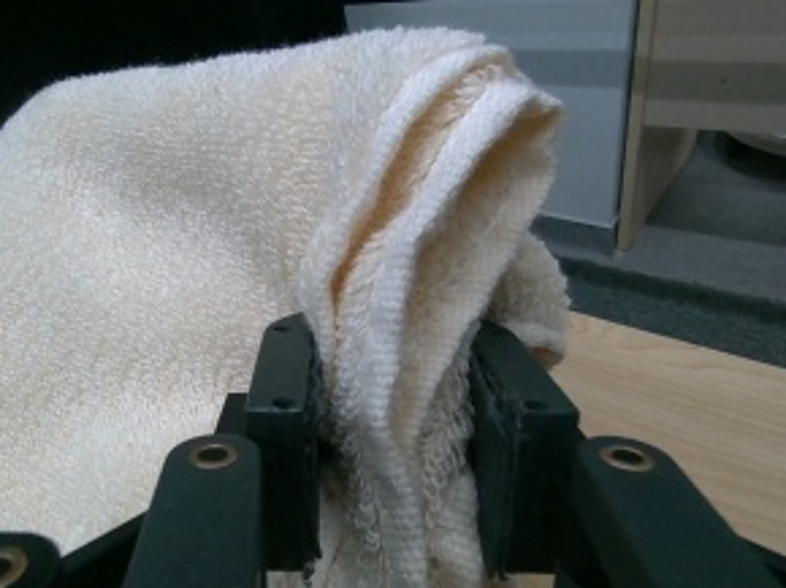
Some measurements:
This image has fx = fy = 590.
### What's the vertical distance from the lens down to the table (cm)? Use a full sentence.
The camera is 32.2 cm above the table.

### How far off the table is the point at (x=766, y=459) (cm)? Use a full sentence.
Measured up from the table, the point at (x=766, y=459) is at 0.0 cm.

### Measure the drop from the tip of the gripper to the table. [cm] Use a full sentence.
To bring its tips level with the table, the hand must descend 24.6 cm.

